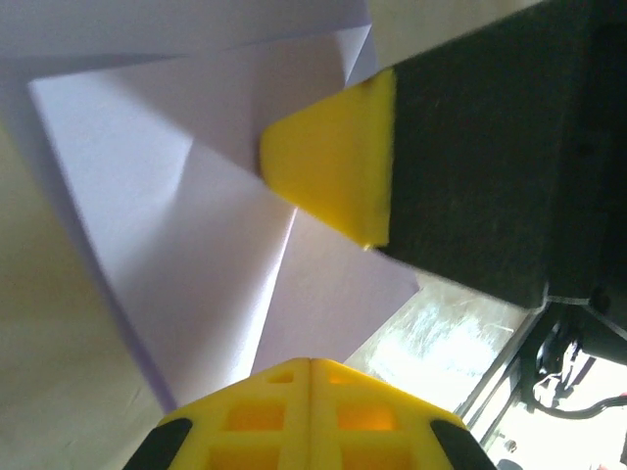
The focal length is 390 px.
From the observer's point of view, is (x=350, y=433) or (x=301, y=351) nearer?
(x=350, y=433)

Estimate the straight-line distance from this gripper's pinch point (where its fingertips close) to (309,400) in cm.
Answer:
2.4

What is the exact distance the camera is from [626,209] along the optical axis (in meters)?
0.07

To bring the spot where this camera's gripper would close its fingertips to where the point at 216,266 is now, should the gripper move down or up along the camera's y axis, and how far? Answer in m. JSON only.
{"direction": "up", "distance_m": 0.027}

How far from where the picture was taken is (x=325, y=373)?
8.2 cm

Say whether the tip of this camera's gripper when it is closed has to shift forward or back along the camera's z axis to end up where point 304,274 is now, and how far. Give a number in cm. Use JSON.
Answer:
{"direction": "forward", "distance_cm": 2.4}

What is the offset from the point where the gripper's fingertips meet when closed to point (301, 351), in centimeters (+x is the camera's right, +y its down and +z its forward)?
(-0.3, 0.2, 2.9)

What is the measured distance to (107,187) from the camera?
0.08m

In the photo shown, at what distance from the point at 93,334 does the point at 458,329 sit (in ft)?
0.56

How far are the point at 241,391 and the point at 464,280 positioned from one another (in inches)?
1.91

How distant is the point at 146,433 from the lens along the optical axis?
0.302ft

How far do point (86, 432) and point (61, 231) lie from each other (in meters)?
0.04

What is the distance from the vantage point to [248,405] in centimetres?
7.2

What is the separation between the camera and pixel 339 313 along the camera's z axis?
0.13 metres

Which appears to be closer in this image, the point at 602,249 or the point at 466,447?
the point at 466,447

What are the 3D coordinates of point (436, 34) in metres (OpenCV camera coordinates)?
(0.048, -0.076, 0.142)

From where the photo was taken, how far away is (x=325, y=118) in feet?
0.25

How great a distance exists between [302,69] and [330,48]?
1.3cm

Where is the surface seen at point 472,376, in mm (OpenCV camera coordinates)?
(95, 79, 220)

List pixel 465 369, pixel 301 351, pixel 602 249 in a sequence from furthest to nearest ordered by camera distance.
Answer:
pixel 465 369 > pixel 301 351 > pixel 602 249

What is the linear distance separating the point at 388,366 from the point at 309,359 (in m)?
0.08

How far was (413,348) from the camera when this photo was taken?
0.556ft

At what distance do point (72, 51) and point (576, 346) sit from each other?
14.81 inches

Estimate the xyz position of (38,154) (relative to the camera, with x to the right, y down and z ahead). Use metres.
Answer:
(-0.048, -0.015, 0.069)

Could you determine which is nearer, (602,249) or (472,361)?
(602,249)

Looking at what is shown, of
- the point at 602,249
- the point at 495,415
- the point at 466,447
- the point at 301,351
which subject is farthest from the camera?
the point at 495,415

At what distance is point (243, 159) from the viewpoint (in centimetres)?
9.7
